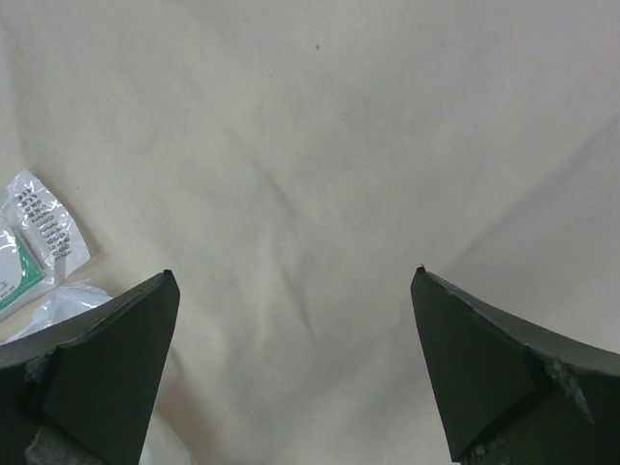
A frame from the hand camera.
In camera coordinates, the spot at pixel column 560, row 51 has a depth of 9 inches.
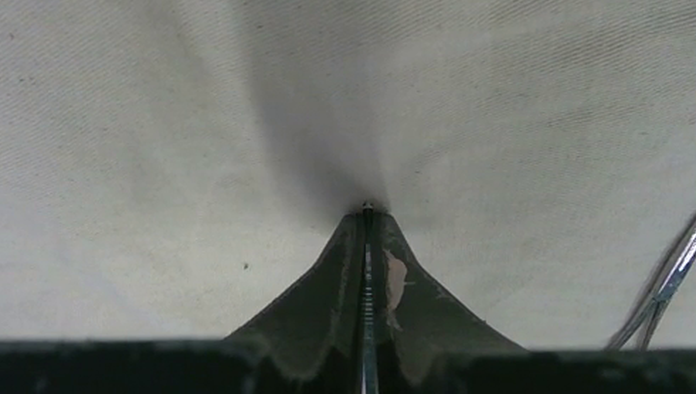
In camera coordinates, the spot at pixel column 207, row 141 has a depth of 5 inches.
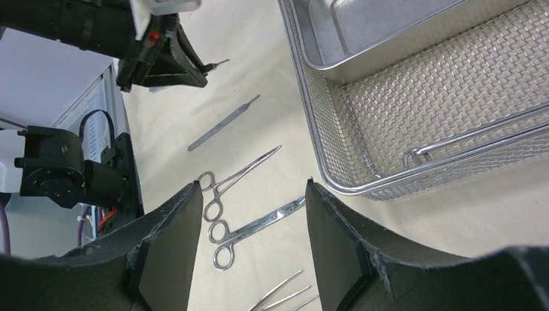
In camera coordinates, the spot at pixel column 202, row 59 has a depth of 19 inches.
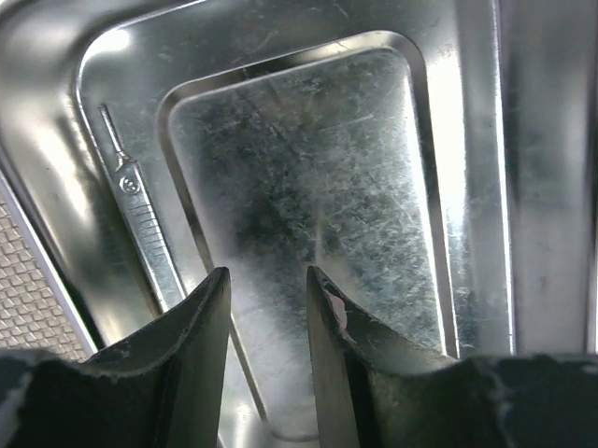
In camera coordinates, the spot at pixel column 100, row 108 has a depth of 6 inches.
